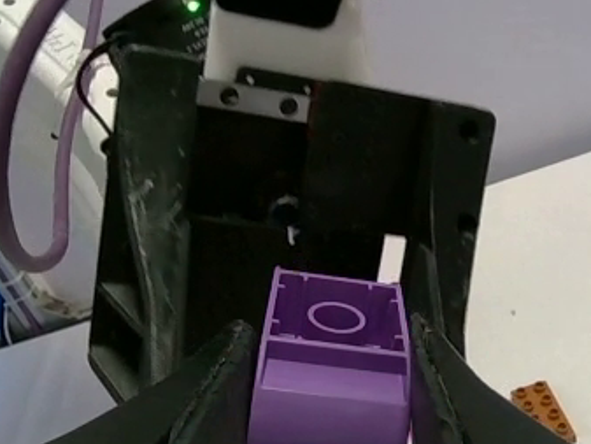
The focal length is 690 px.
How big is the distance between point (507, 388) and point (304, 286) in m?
0.468

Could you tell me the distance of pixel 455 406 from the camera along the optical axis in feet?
0.308

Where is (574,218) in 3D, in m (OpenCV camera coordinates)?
(0.315, -0.004, 0.750)

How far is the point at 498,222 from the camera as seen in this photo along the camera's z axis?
793 millimetres

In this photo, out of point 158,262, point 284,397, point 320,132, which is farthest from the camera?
point 320,132

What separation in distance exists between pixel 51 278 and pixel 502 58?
0.642 m

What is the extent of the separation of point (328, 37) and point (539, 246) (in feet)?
1.828

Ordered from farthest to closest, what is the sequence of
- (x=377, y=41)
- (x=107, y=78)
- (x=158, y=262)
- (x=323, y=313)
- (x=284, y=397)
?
1. (x=377, y=41)
2. (x=107, y=78)
3. (x=158, y=262)
4. (x=323, y=313)
5. (x=284, y=397)

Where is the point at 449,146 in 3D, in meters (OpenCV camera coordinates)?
(0.051, -0.025, 0.226)

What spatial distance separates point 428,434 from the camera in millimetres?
106

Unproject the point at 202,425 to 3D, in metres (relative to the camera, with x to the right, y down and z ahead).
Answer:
(-0.013, 0.029, 0.097)

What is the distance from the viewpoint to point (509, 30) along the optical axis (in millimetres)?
821

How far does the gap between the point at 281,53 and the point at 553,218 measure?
1.987ft

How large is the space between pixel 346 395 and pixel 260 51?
0.466ft

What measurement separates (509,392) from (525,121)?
430mm

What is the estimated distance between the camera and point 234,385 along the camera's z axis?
0.120m

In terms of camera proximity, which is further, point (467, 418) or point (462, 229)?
point (462, 229)

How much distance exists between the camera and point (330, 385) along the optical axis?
13.4 centimetres

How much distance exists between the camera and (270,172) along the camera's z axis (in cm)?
23.9

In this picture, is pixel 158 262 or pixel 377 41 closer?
pixel 158 262

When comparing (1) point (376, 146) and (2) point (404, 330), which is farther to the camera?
(1) point (376, 146)

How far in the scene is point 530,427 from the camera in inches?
3.37

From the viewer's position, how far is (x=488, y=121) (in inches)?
9.07
